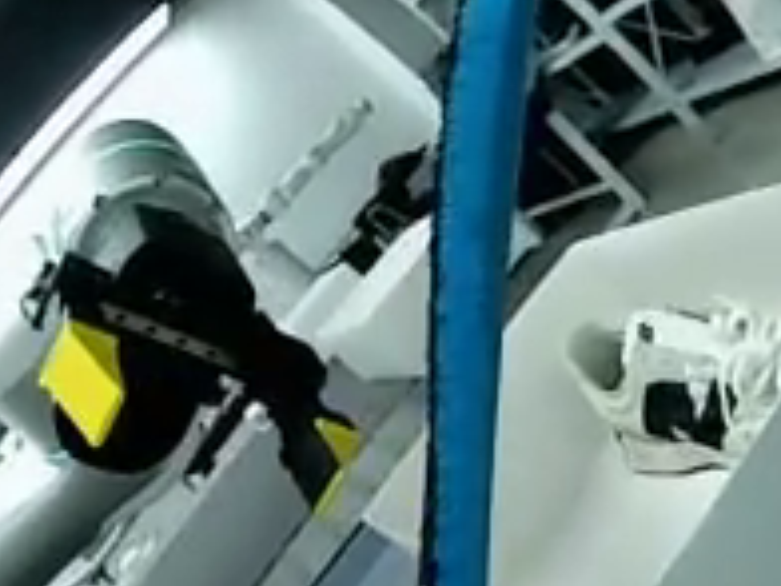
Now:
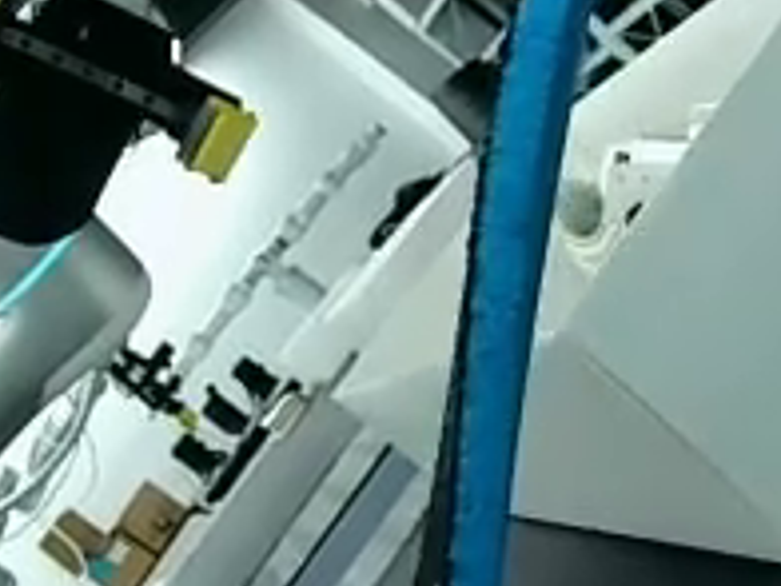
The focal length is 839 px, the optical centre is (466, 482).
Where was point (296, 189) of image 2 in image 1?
[282, 162]
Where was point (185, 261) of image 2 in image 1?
hidden
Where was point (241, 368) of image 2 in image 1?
hidden
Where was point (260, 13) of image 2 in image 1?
out of view
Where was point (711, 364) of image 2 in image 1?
out of view
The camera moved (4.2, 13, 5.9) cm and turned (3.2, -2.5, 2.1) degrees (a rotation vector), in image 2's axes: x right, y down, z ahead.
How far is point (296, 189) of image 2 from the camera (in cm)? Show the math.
Match in image 1: (282, 162)
Lens distortion: too large to triangulate
Depth by eye ≈ 443.4 cm
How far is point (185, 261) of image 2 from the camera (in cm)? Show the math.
Match in image 1: hidden, so can't triangulate
Depth by eye ≈ 430.1 cm
